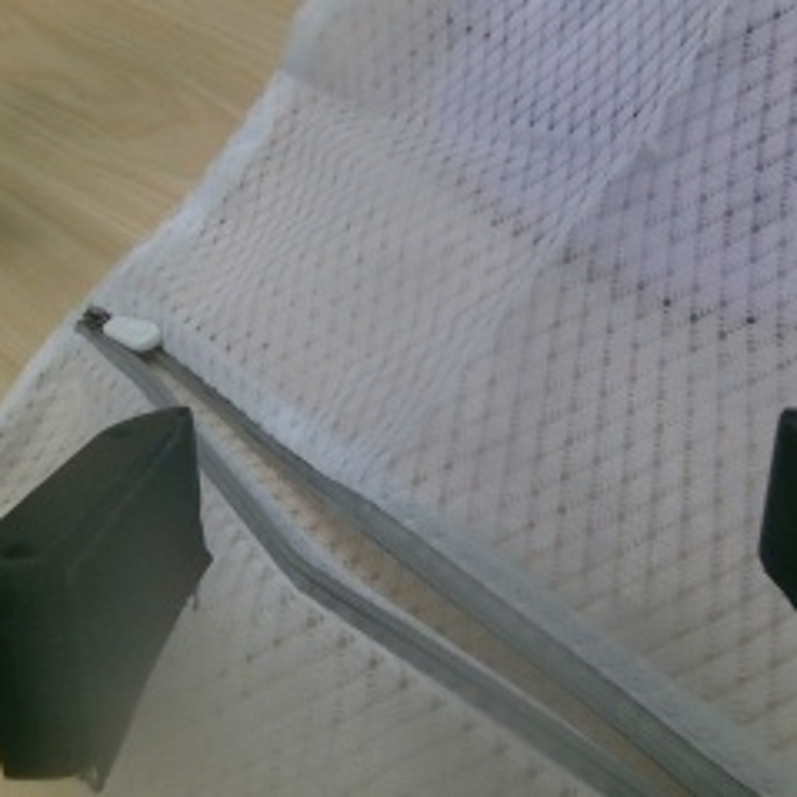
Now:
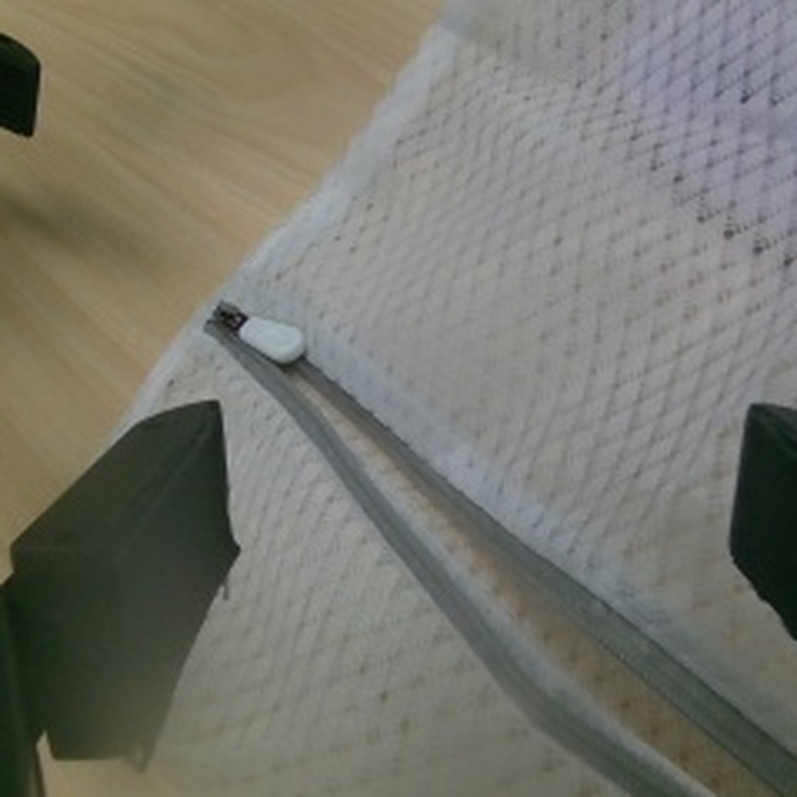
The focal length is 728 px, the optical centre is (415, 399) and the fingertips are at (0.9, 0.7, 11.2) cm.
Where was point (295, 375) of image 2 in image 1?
[152, 363]
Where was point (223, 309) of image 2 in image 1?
[92, 311]
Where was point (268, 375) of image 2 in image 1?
[128, 363]
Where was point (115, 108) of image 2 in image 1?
out of view
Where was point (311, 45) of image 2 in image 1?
[182, 92]
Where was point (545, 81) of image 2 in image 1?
[367, 115]
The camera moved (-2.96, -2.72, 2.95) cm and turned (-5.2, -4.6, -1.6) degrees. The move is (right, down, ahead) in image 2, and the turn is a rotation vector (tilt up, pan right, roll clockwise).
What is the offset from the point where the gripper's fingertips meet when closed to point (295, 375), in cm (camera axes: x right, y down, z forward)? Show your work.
Match in image 1: (152, 363)
Lens distortion: small
Corrected for the turn = (152, 363) rotated by (5.2, 4.6, 1.6) degrees = (216, 292)
Disparity in y = 292 - 375 = -83 px
Pixels from centre = 292 - 399 = -107 px
Depth = (focal length * move down - pixels from centre * move ahead) / disparity = (728 * (-2.72) - (-107) * 2.95) / (-83) = (-1980.16 - (-315.65)) / (-83) = -1664.51 / (-83) = 20.1 cm
Right of the camera = (x - centre x) * depth / focal length = (295 - 415) * 20.1 / 728 = -3.3 cm
Down from the camera = (y - centre y) * depth / focal length = (375 - 399) * 20.1 / 728 = -0.7 cm
Offset = (right, down, depth) - fingertips = (-3.3, -0.7, 20.1) - (0.9, 0.7, 11.2) = (-4.2, -1.4, 8.9) cm
Would the fingertips close on that exact spot? no
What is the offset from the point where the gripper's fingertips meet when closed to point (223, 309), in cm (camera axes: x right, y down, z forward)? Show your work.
Match in image 1: (92, 311)
Lens distortion: small
Corrected for the turn = (92, 311) rotated by (5.2, 4.6, 1.6) degrees = (159, 239)
Disparity in y = 239 - 309 = -70 px
Pixels from centre = 239 - 399 = -160 px
Depth = (focal length * move down - pixels from centre * move ahead) / disparity = (728 * (-2.72) - (-160) * 2.95) / (-70) = (-1980.16 - (-472)) / (-70) = -1508.16 / (-70) = 21.5 cm
Right of the camera = (x - centre x) * depth / focal length = (223 - 415) * 21.5 / 728 = -5.7 cm
Down from the camera = (y - centre y) * depth / focal length = (309 - 399) * 21.5 / 728 = -2.7 cm
Offset = (right, down, depth) - fingertips = (-5.7, -2.7, 21.5) - (0.9, 0.7, 11.2) = (-6.6, -3.4, 10.3) cm
Would the fingertips close on that exact spot? no
